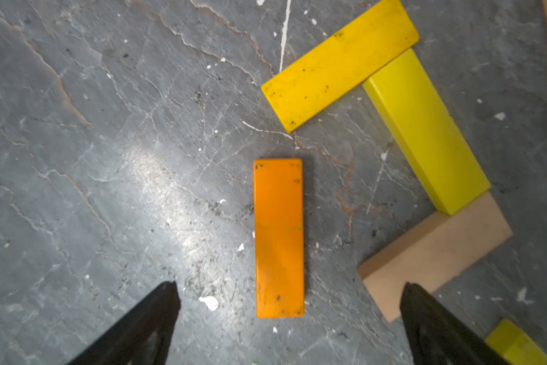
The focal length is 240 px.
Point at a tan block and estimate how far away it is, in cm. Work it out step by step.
Pixel: (436, 254)
Opposite edges: (371, 296), (498, 207)
Apparent size = sqrt((498 - 371)^2 + (296 - 207)^2) = 155 px
Real size ≈ 8.8 cm
Distance from the camera = focal length * real size / apparent size = 240 * 8.8 / 155 = 13.6 cm
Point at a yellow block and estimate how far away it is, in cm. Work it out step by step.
Pixel: (339, 63)
Opposite edges: (274, 110), (408, 15)
Apparent size = sqrt((408 - 274)^2 + (110 - 15)^2) = 164 px
Real size ≈ 8.9 cm
Distance from the camera = focal length * real size / apparent size = 240 * 8.9 / 164 = 13.0 cm
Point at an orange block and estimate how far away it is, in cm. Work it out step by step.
Pixel: (278, 239)
Opposite edges: (277, 159), (280, 316)
Apparent size = sqrt((280 - 277)^2 + (316 - 159)^2) = 157 px
Real size ≈ 8.5 cm
Distance from the camera = focal length * real size / apparent size = 240 * 8.5 / 157 = 13.0 cm
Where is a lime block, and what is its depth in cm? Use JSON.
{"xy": [424, 133], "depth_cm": 13.7}
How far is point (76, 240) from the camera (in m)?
0.149
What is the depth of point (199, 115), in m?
0.147
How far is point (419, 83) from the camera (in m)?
0.136
